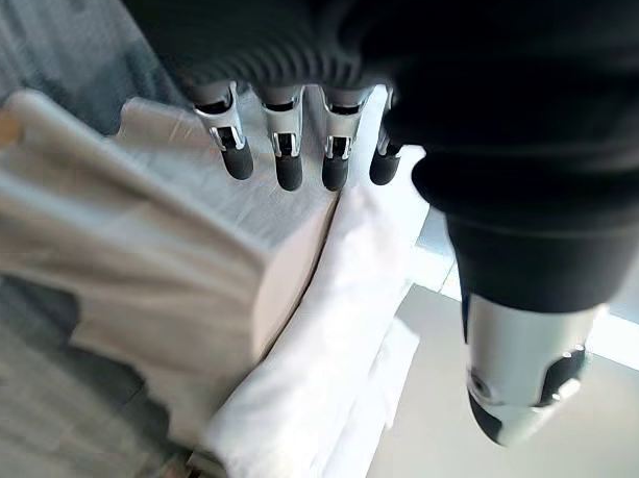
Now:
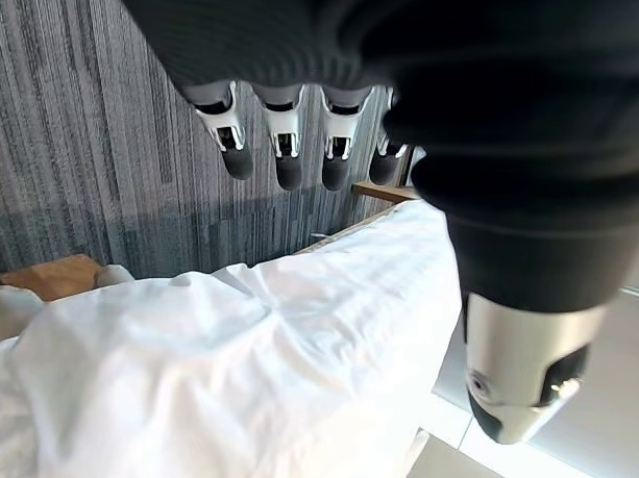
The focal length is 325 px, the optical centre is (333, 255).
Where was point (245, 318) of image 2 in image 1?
hidden
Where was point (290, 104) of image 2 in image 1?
on the gripper
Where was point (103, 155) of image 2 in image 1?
out of view
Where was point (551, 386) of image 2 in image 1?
on the gripper
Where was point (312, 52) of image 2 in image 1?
on the gripper
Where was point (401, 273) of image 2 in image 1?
hidden
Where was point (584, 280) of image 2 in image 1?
on the gripper
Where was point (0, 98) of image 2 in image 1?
out of view
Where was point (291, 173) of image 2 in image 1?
on the gripper
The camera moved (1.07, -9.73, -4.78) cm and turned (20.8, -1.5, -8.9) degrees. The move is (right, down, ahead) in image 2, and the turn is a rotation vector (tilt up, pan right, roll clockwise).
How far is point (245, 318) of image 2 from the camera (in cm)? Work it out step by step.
Same point in image 1: hidden, so can't triangulate
Estimated depth ≈ 41.6 cm
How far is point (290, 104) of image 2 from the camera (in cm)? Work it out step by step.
Same point in image 1: it moves with the camera, so can't triangulate
Estimated depth ≈ 13.5 cm
